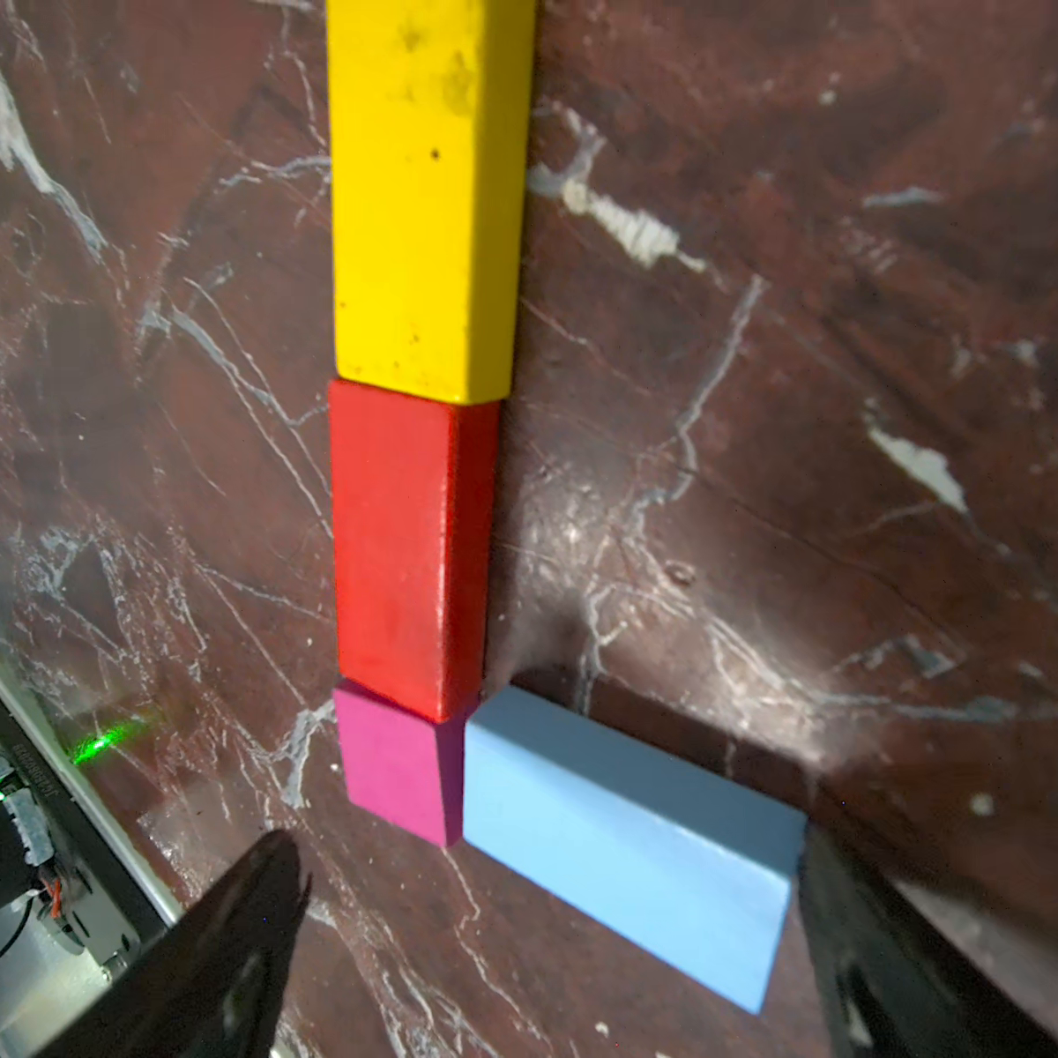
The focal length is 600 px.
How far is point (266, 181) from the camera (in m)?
0.126
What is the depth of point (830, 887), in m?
0.085
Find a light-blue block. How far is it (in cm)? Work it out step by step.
Position in the image: (627, 861)
Endpoints: (464, 776), (783, 915)
Size in the image = sqrt((783 - 464)^2 + (915 - 776)^2) = 348 px
Real size: about 5.9 cm
Depth = focal length * real size / size in the image = 600 * 5.9 / 348 = 10.2 cm
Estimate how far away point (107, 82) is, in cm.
14.4
